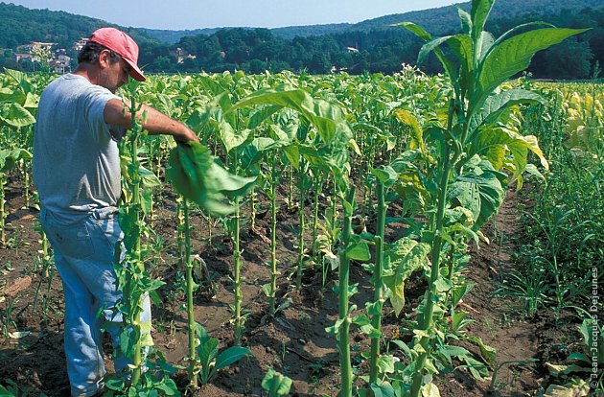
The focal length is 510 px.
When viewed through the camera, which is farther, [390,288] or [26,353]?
[26,353]

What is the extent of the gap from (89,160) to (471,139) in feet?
6.21

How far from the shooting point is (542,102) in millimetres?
1891

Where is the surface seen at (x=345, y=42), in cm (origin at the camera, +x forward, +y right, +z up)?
(6894, 585, 2088)

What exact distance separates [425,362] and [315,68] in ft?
103

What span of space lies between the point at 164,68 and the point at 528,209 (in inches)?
771

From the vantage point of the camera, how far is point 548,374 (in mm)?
3072

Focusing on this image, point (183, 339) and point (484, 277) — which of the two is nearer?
point (183, 339)

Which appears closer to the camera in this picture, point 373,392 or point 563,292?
point 373,392

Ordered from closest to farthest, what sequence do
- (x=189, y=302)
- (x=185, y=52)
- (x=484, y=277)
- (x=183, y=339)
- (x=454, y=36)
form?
1. (x=454, y=36)
2. (x=189, y=302)
3. (x=183, y=339)
4. (x=484, y=277)
5. (x=185, y=52)

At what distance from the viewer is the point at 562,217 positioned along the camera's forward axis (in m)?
4.28

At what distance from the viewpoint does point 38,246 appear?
520cm

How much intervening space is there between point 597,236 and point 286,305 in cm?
258

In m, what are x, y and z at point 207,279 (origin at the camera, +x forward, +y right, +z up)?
(4.23, -0.78, -0.67)

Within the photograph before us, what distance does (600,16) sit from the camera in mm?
39188

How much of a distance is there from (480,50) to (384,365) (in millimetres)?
1394

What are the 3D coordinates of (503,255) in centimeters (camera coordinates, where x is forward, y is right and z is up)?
(516, 202, -57)

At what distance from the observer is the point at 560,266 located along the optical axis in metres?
4.45

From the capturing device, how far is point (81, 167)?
2.67m

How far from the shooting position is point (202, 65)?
3133cm

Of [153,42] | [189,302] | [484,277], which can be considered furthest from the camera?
[153,42]

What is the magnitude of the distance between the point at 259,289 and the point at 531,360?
227cm

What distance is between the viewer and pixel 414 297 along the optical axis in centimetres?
405
